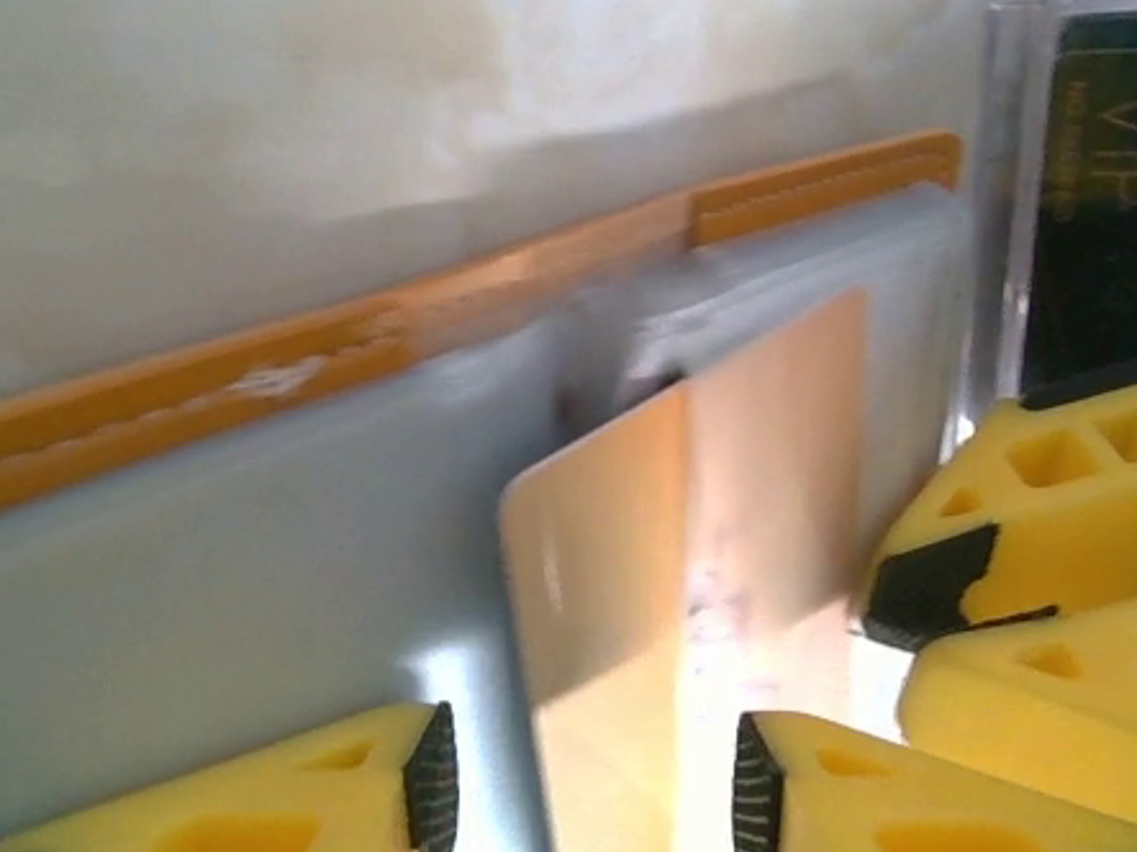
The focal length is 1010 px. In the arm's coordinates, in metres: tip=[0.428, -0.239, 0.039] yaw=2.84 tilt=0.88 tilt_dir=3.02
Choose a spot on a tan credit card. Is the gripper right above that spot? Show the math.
Tan credit card: pixel (681, 545)
Going straight down, the gripper lands at: (558, 736)
Offset right in the image ≈ 0.017 m
Offset up in the image ≈ 0.015 m
Image right, in the arm's axes = (cos(yaw), sin(yaw)) = (cos(2.84), sin(2.84)) = (-0.955, 0.297)
Image up, in the arm's axes = (-sin(yaw), cos(yaw)) = (-0.297, -0.955)
Move = offset right · image right + offset up · image up = 0.017 · (-0.955, 0.297) + 0.015 · (-0.297, -0.955) = (-0.021, -0.009) m
New position = tip + move = (0.428, -0.239) + (-0.021, -0.009) = (0.407, -0.248) m
Length of the move = √((-0.021)² + (-0.009)²) = 0.023 m
Lined up (within 0.02 m)? 0.023 ≥ 0.02, so no
